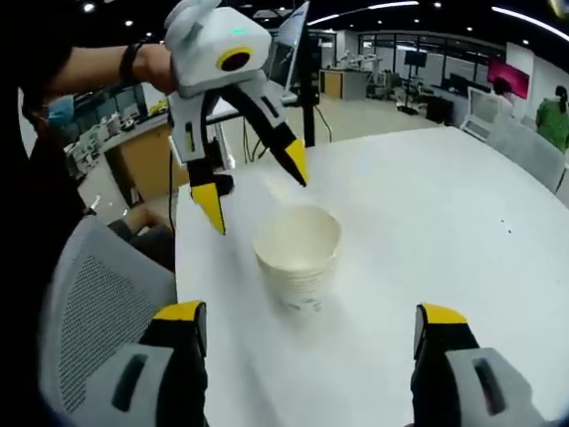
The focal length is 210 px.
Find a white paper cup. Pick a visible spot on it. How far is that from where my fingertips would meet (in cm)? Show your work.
Where the fingertips would meet: pixel (325, 287), depth ≈ 12.8 cm
White paper cup: pixel (295, 243), depth ≈ 18.7 cm
Ahead = object depth - fingertip depth = 18.7 - 12.8 = 5.9 cm
Right of the fingertips ≈ -2.3 cm
Down from the fingertips ≈ -1.8 cm
Straight-line distance = sqrt(ahead^2 + right^2 + down^2) = sqrt(5.9^2 + (-2.3)^2 + (-1.8)^2) = 6.6 cm
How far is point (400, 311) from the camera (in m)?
0.215
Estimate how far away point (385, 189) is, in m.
0.411
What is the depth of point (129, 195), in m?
1.342
